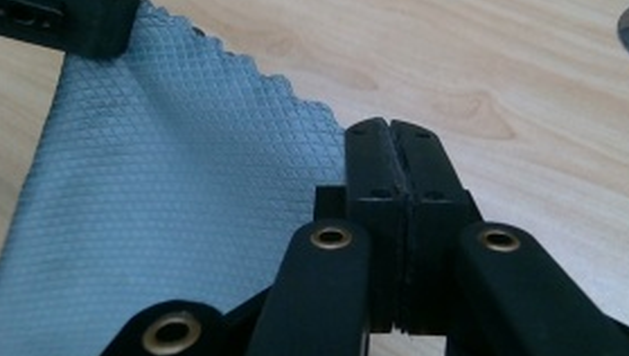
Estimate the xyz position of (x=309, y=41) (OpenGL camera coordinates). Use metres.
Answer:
(-0.002, 0.072, -0.253)

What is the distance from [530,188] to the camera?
0.644 feet

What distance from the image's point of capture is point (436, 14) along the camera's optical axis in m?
0.25

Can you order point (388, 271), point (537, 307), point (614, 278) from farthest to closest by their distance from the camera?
point (614, 278)
point (388, 271)
point (537, 307)

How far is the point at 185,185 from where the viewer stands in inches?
5.18

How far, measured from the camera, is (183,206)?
5.23 inches

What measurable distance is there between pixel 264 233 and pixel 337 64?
0.14 metres

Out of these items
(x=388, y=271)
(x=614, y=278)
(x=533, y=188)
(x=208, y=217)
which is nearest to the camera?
(x=388, y=271)

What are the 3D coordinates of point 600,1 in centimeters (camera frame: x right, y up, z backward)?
(14.7, 9.1, -23.7)

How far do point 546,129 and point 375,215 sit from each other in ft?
0.54

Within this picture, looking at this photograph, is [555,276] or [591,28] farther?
[591,28]

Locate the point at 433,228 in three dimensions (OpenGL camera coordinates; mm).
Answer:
(18, -8, -74)

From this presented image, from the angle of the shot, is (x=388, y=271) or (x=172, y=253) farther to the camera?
(x=172, y=253)

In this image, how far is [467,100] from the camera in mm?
221

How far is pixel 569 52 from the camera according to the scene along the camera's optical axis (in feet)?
0.74

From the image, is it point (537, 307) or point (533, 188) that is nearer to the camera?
point (537, 307)

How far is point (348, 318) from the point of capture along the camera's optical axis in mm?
56

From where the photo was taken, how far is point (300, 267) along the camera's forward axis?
64 millimetres

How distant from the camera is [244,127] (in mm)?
121

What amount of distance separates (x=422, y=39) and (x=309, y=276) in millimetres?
206

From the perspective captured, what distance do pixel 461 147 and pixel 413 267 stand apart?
14.6 cm

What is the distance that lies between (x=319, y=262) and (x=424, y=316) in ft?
0.08
